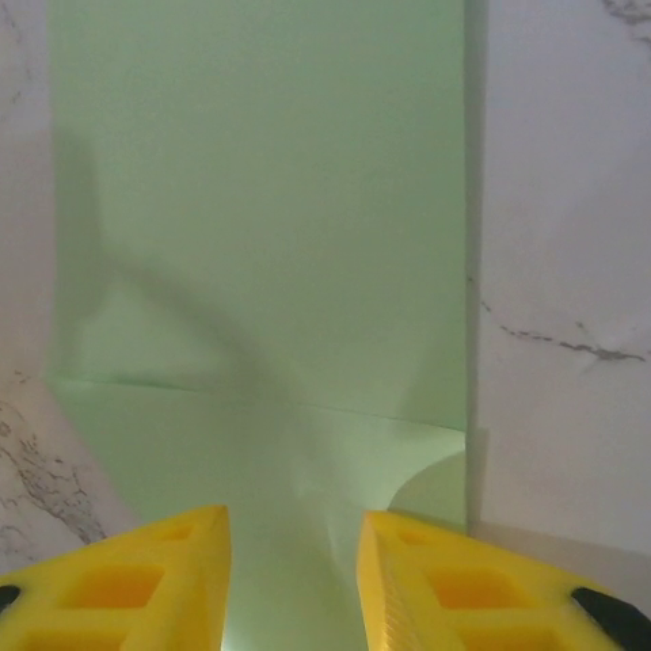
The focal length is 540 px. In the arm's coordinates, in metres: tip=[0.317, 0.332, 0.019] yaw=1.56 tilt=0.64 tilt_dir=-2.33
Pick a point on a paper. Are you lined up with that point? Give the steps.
Paper: pixel (258, 346)
Where the gripper would land, going straight down: (316, 523)
Error right in the picture ≈ -0.012 m
Error up in the picture ≈ 0.032 m
Picture right, in the arm's axes = (cos(yaw), sin(yaw)) = (cos(1.56), sin(1.56)) = (0.011, 1.000)
Picture up, in the arm's axes = (-sin(yaw), cos(yaw)) = (-1.000, 0.011)
Move = error right · picture right + error up · picture up = -0.012 · (0.011, 1.000) + 0.032 · (-1.000, 0.011) = (-0.032, -0.012) m
New position = tip + move = (0.317, 0.332) + (-0.032, -0.012) = (0.285, 0.320) m
Distance to move = √((-0.032)² + (-0.012)²) = 0.034 m
Lined up (within 0.02 m)? 0.034 ≥ 0.02, so no
